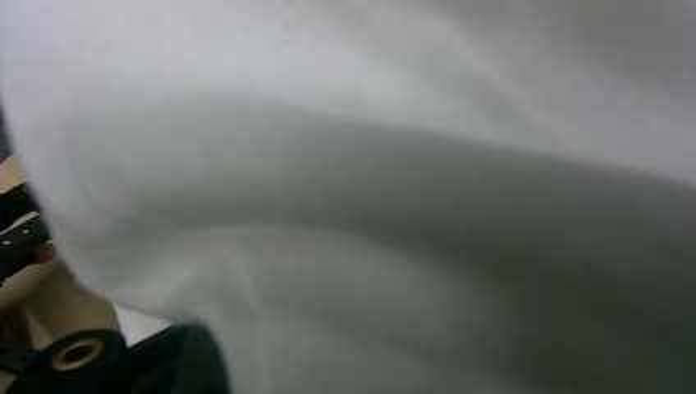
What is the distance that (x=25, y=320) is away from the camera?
0.789ft

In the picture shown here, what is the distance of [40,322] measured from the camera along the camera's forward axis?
9.46 inches

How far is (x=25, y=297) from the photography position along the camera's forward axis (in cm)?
24.7

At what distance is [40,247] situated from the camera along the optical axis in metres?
0.210

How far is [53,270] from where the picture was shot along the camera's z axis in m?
0.253

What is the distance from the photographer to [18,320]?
0.789ft

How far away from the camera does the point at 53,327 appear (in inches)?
9.39

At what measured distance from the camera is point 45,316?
242 mm
